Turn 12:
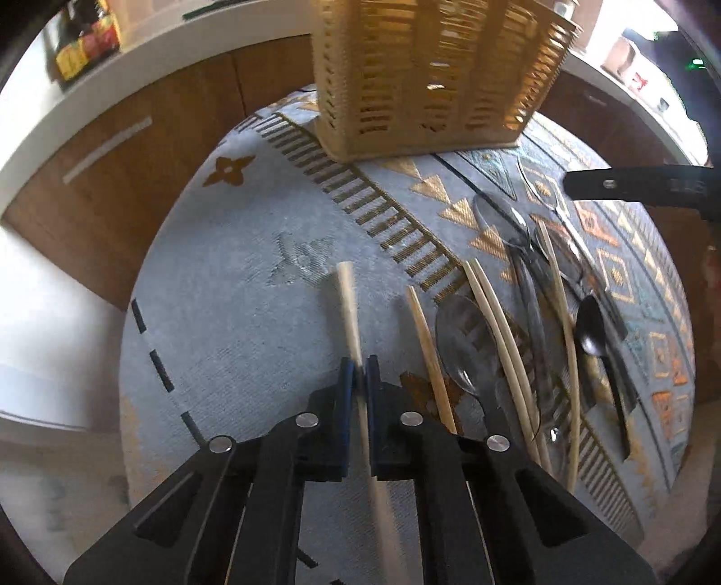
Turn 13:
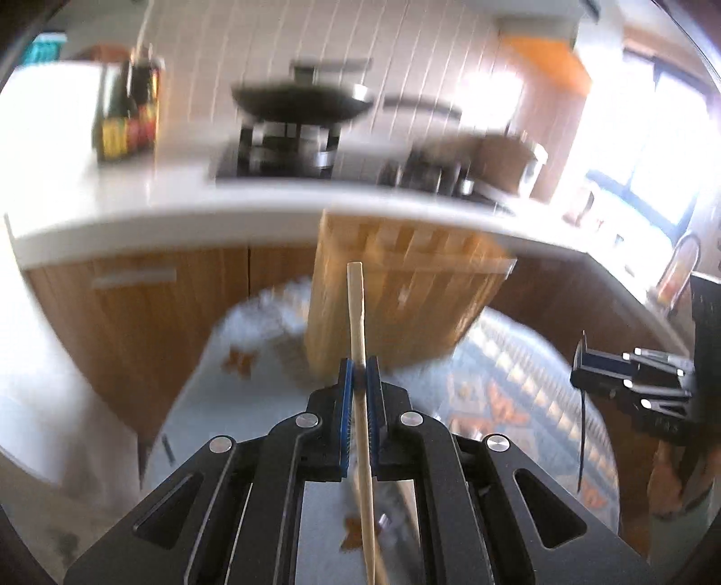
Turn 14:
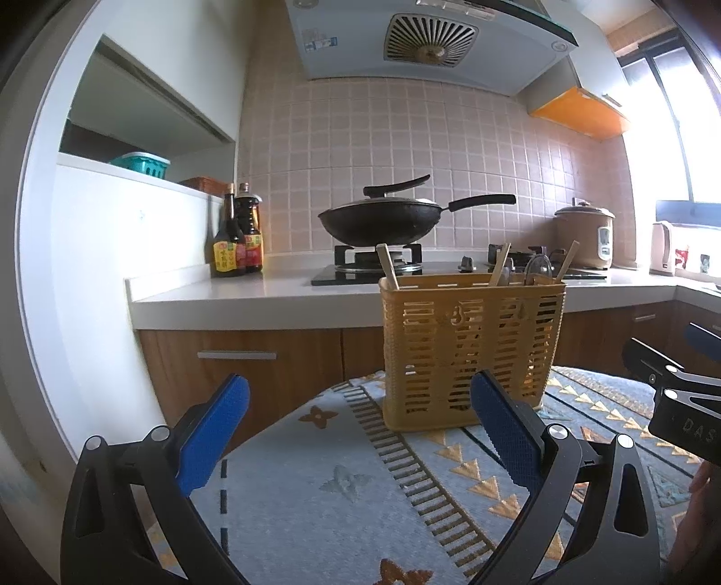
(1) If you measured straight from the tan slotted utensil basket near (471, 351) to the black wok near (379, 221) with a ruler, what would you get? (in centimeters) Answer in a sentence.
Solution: The tan slotted utensil basket near (471, 351) and the black wok near (379, 221) sit about 40.4 centimetres from each other.
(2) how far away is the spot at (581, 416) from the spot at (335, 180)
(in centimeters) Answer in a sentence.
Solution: In the real scene, the spot at (335, 180) and the spot at (581, 416) are separated by 94.1 centimetres, point to point.
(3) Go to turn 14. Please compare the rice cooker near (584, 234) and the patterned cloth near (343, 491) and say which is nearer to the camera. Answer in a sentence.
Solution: Between the patterned cloth near (343, 491) and the rice cooker near (584, 234), the nearer to the camera turns out to be the patterned cloth.
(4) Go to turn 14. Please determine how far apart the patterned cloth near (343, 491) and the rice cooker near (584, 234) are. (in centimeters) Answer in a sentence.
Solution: In the real scene, the patterned cloth near (343, 491) and the rice cooker near (584, 234) are separated by 109.1 centimetres, point to point.
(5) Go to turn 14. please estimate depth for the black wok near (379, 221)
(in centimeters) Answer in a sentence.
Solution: The depth of the black wok near (379, 221) is 56.8 centimetres.
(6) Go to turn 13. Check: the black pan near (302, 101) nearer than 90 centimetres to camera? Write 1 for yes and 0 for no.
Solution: 1
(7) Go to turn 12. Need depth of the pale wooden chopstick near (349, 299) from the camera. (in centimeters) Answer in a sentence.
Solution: The pale wooden chopstick near (349, 299) sits 13.8 centimetres from the camera.
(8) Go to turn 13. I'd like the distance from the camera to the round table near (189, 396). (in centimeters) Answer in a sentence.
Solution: Measured from the camera, the round table near (189, 396) is 21.3 centimetres away.
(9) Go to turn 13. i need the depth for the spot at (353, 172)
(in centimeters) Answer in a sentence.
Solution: The distance between the lens and the spot at (353, 172) is 49.4 centimetres.
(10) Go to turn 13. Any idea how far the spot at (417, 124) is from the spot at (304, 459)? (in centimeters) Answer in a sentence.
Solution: Measured point to point, the spot at (417, 124) and the spot at (304, 459) are 104.7 centimetres apart.
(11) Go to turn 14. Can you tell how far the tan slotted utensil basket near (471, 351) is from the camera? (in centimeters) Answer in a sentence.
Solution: In camera coordinates, the tan slotted utensil basket near (471, 351) has a depth of 22.7 centimetres.
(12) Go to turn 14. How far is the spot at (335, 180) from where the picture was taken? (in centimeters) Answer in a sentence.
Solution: Looking through the camera, the spot at (335, 180) is about 90.5 centimetres away.
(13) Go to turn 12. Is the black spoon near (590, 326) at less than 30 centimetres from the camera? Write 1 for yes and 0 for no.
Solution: 1
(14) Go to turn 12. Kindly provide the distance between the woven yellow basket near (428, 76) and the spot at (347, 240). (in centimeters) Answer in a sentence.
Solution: As the crow flies, the woven yellow basket near (428, 76) to the spot at (347, 240) is 11.3 centimetres.
